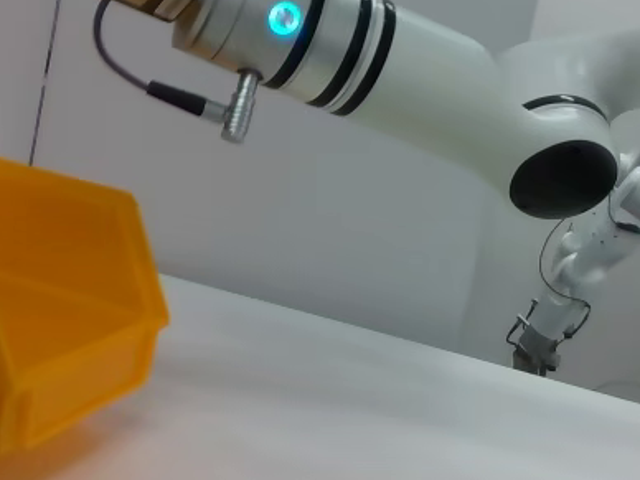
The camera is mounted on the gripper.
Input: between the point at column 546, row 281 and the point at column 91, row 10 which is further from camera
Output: point at column 546, row 281
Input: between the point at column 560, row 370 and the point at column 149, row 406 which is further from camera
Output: point at column 560, row 370
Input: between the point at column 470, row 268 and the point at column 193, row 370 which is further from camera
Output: point at column 470, row 268
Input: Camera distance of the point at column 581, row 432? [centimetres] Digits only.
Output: 68.8
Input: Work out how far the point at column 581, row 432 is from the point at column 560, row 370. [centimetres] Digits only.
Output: 177.3
